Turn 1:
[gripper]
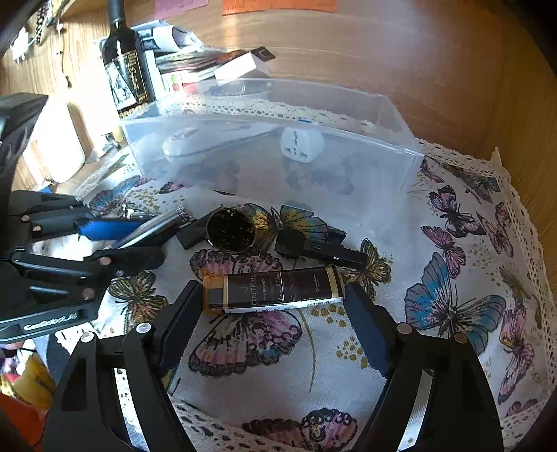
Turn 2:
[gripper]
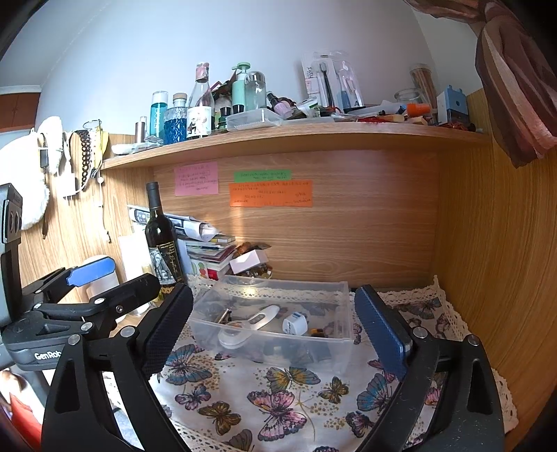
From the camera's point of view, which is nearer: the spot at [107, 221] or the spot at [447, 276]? spot at [447, 276]
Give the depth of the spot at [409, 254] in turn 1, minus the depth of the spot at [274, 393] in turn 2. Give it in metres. -0.093
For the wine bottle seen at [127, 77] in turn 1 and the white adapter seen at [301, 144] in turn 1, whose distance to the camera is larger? wine bottle
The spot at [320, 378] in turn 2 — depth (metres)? 0.251
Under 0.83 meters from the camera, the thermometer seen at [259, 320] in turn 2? Yes.
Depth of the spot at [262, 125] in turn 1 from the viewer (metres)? 0.121
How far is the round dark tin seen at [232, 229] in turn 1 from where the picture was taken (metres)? 0.142
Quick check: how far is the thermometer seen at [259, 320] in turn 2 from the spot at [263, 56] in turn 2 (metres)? 0.623
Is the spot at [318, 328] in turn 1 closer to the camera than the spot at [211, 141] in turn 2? Yes.
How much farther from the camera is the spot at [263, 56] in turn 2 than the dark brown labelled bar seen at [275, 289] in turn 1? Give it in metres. 0.315
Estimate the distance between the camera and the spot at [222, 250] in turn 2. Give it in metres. 0.478
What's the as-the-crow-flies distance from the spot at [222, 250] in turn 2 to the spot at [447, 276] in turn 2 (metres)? 0.502
